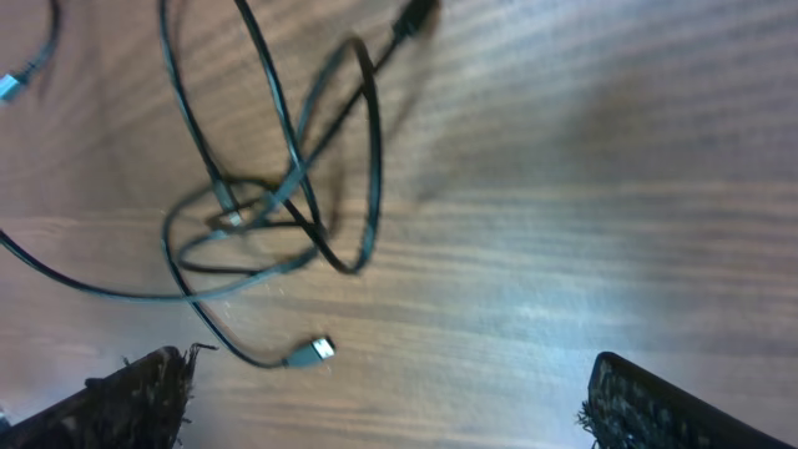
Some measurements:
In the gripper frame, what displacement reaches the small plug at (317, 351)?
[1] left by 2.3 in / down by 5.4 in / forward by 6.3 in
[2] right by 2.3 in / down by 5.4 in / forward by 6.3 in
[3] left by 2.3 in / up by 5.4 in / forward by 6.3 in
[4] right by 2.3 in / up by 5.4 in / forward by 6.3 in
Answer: 1
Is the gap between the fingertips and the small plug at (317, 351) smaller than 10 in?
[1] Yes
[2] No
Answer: 1
